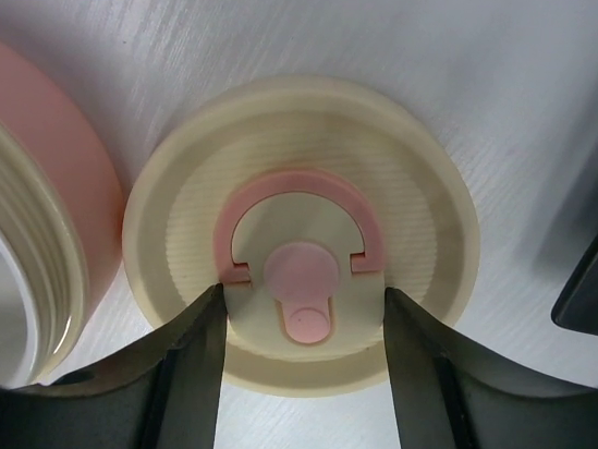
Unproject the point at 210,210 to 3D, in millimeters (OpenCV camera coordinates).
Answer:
(-28, -4, 137)

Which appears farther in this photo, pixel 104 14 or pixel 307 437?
pixel 307 437

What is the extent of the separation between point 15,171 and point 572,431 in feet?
0.369

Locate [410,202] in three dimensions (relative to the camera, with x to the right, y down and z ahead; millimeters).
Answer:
(35, -7, 133)

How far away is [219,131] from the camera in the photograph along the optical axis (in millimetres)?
122

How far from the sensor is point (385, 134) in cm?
12.2

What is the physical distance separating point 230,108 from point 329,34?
3.6cm

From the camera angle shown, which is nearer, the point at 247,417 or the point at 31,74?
the point at 31,74

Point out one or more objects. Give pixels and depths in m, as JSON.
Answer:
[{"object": "cream lid", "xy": [302, 231], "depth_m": 0.132}]

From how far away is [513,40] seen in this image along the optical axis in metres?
0.122

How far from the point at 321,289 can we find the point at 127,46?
0.093m

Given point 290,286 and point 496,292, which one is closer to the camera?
point 290,286

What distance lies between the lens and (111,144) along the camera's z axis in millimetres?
140

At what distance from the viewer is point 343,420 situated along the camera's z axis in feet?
0.656

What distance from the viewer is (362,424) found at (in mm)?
201

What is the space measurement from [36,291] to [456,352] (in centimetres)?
9.8

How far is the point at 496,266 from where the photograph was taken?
6.18 inches

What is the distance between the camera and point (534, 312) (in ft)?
0.546
